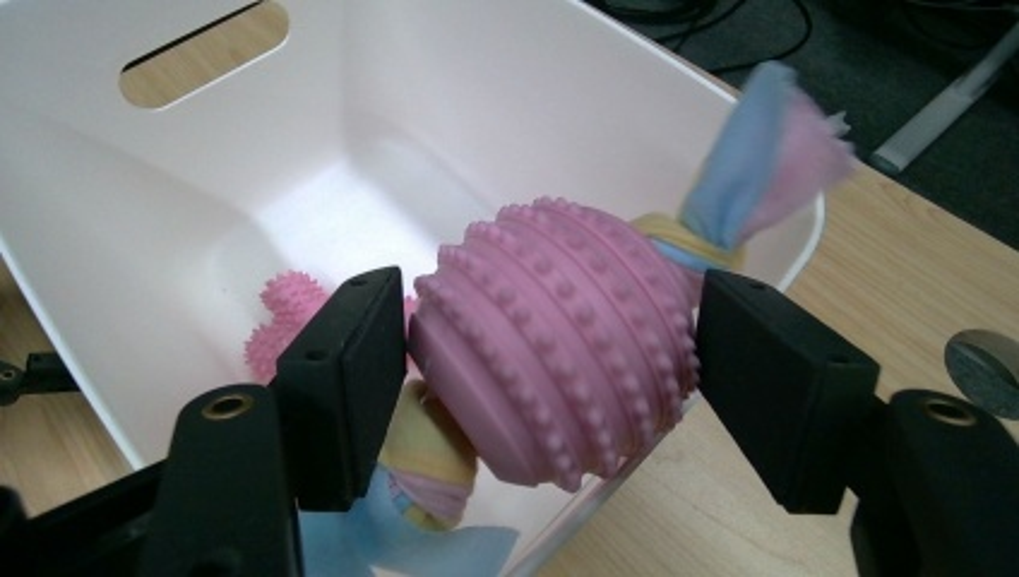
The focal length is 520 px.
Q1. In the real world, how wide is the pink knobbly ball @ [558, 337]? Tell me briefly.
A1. Close to 1.8 inches.

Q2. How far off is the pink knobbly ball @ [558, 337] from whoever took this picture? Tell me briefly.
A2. Approximately 3.3 inches.

